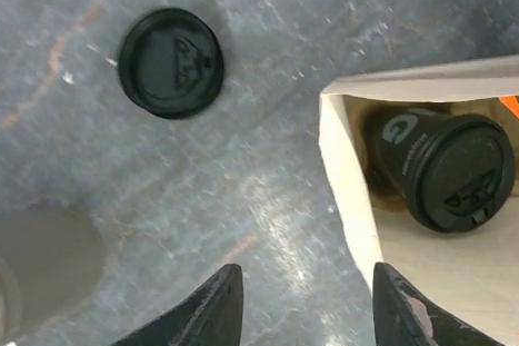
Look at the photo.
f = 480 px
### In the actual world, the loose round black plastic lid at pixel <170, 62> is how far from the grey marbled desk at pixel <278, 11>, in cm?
About 11.2 centimetres.

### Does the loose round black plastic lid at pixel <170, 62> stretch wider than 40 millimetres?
Yes.

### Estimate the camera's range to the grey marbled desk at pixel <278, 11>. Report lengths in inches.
About 17.8 inches.

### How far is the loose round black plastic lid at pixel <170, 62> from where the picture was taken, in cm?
About 42.7 centimetres.

